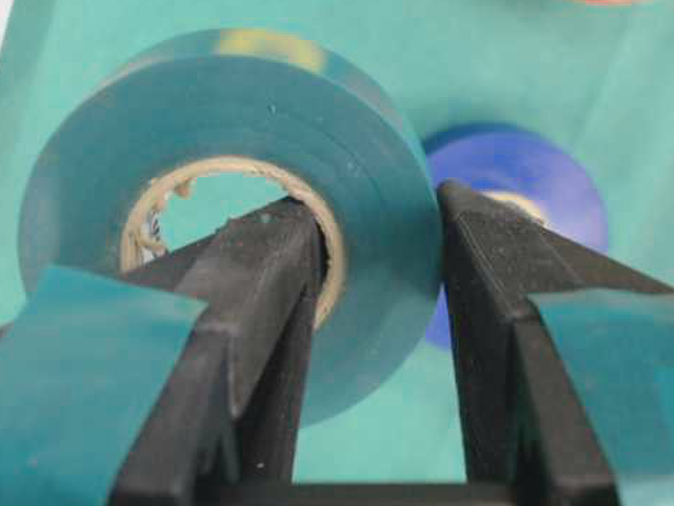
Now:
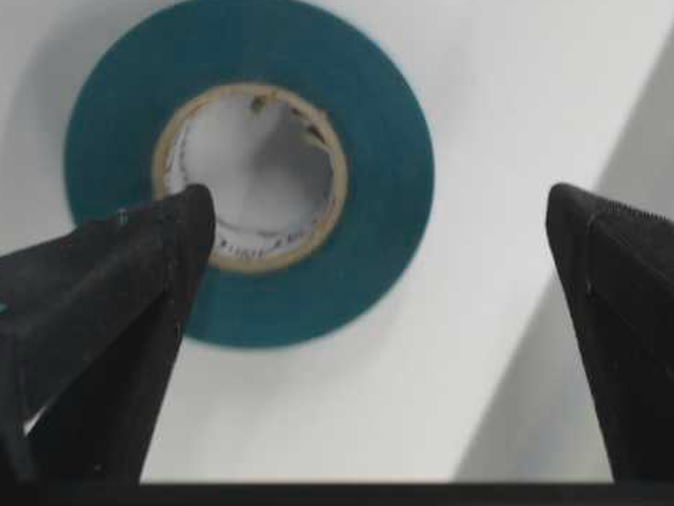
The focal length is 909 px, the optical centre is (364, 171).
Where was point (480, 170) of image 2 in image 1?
out of view
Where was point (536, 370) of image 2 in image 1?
out of view
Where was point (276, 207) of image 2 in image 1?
out of view
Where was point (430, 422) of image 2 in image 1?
out of view
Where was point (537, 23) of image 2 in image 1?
out of view
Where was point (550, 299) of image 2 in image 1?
out of view
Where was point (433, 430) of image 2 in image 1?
out of view
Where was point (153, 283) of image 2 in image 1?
on the gripper
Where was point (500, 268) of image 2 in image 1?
out of view
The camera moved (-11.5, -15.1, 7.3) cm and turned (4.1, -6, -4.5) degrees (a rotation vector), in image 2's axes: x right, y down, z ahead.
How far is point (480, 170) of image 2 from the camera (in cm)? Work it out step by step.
In image 1: out of view, so can't triangulate
Depth ≈ 19.4 cm
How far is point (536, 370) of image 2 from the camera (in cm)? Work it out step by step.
In image 1: out of view, so can't triangulate
Depth ≈ 20.4 cm
